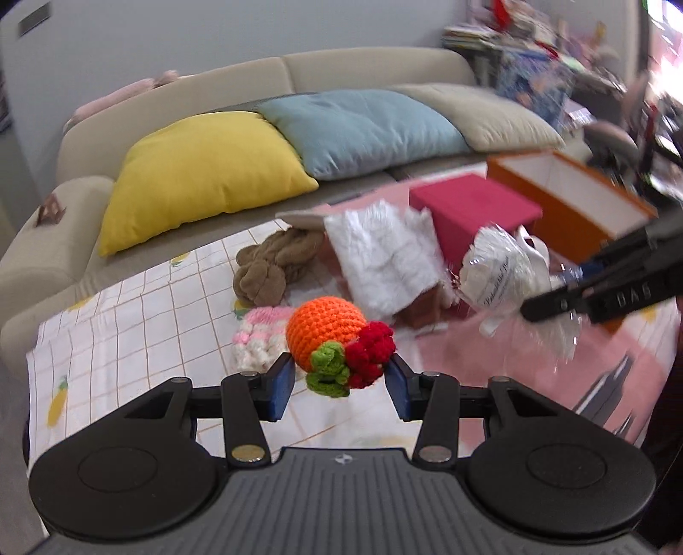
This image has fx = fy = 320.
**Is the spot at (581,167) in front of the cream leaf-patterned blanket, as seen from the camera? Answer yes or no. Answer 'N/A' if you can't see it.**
N/A

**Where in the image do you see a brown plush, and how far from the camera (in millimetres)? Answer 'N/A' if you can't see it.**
(273,265), 365 mm

